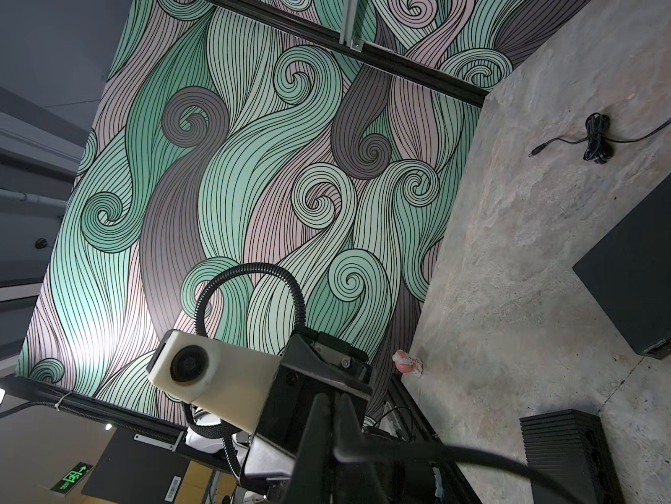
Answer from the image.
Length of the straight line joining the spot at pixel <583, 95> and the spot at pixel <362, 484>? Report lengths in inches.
21.7in
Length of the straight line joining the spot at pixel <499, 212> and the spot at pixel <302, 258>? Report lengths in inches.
18.1in
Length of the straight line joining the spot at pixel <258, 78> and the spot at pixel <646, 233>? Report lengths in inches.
31.4in
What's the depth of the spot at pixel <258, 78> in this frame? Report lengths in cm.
74.1cm
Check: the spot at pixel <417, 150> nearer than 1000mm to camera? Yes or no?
yes
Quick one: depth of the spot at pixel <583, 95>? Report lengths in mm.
405mm
